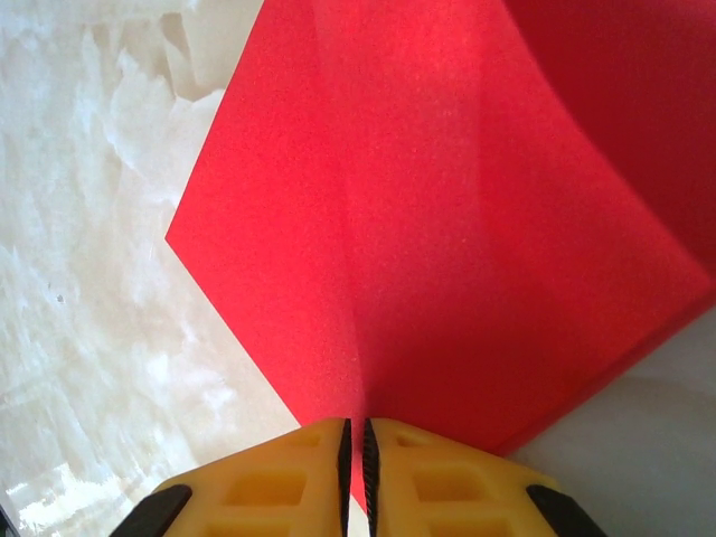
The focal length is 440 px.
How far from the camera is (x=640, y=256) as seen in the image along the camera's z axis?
0.062 meters

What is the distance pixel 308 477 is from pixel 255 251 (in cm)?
5.7

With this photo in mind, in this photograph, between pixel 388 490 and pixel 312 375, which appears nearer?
pixel 388 490

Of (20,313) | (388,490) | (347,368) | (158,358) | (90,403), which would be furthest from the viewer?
(20,313)

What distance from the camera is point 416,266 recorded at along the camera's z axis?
83mm

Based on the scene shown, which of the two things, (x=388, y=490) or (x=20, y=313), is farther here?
(x=20, y=313)

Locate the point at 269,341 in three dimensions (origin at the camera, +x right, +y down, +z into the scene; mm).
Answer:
(-22, 17, 109)

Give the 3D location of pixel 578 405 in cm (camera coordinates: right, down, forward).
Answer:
(3.5, 2.1, 6.9)

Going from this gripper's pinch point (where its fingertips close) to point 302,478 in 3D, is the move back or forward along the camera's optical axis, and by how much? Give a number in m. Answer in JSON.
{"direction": "back", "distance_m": 0.026}

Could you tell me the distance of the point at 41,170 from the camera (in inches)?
6.62

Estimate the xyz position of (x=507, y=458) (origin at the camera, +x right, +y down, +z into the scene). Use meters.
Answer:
(0.027, 0.033, 0.078)

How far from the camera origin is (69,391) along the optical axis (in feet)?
0.605

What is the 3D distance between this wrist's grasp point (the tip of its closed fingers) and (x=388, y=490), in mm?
31

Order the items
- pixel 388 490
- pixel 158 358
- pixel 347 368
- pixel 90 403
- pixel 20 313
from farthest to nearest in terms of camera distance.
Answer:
pixel 20 313, pixel 90 403, pixel 158 358, pixel 347 368, pixel 388 490

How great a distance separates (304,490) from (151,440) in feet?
0.367

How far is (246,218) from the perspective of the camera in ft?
0.350

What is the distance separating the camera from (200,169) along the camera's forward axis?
0.113 meters

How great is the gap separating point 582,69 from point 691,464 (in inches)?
2.29

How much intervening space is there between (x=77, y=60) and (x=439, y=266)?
0.139m

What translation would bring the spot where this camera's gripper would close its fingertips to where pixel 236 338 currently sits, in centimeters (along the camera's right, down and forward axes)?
(-3.3, -1.8, 2.3)

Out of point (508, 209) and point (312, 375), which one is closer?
point (508, 209)

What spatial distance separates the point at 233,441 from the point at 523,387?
85mm

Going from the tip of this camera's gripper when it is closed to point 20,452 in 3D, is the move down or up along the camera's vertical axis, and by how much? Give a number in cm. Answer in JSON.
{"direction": "down", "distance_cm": 6.2}

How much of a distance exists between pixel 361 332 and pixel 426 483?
0.033 m

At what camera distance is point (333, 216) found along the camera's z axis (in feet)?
0.303

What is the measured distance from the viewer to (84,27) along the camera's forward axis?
0.136 metres

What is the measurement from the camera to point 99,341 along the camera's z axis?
16.2cm
